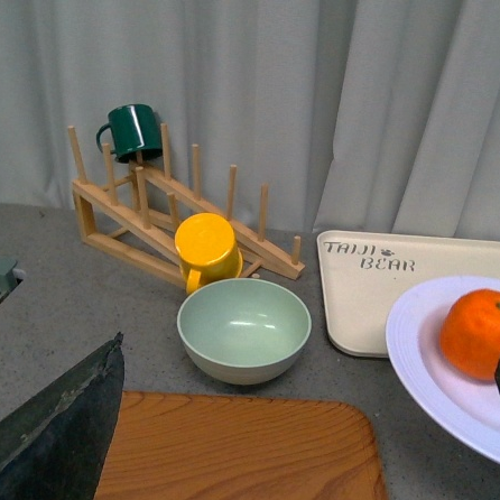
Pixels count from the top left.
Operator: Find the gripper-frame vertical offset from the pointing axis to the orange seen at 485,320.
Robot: Down 16.9 cm
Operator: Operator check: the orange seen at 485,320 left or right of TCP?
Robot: Right
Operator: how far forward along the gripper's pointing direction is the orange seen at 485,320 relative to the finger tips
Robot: 25.0 cm
